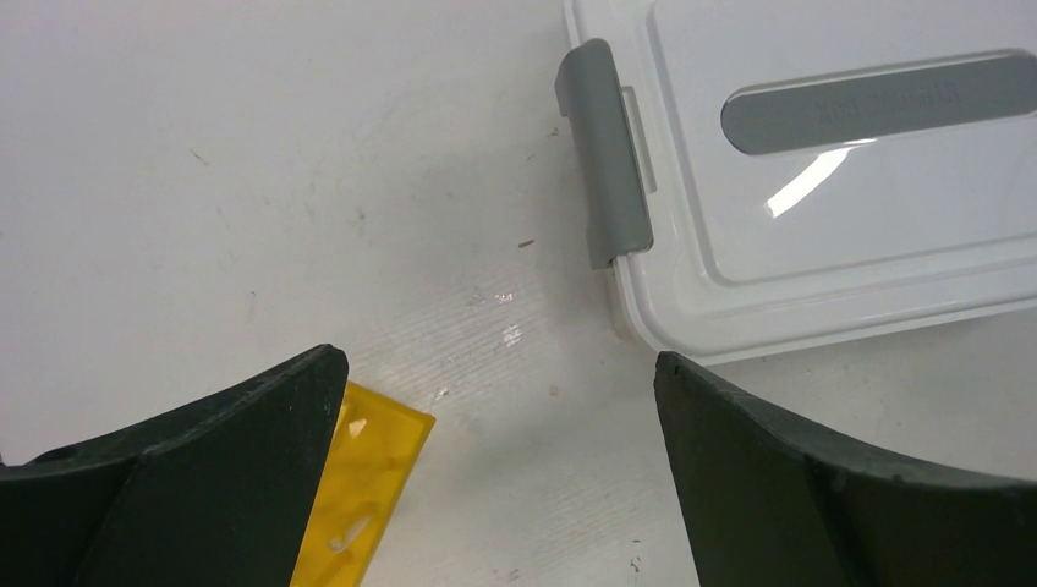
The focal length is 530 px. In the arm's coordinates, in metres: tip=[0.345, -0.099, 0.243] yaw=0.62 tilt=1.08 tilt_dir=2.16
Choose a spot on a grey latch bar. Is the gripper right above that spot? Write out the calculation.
Grey latch bar: at (588, 80)
Where the gripper would land: (497, 387)
Error right in the picture ≈ 0.042 m
Error up in the picture ≈ 0.140 m
Picture right, in the arm's axes = (cos(yaw), sin(yaw)) = (cos(0.62), sin(0.62)) = (0.814, 0.581)
Picture up, in the arm's axes = (-sin(yaw), cos(yaw)) = (-0.581, 0.814)
Move = error right × picture right + error up × picture up = 0.042 × (0.814, 0.581) + 0.140 × (-0.581, 0.814) = (-0.047, 0.138) m
New position = tip + move = (0.345, -0.099) + (-0.047, 0.138) = (0.298, 0.039) m
Length of the move = √((-0.047)² + 0.138²) = 0.146 m
Lined up (within 0.02 m)? 0.146 ≥ 0.02, so no
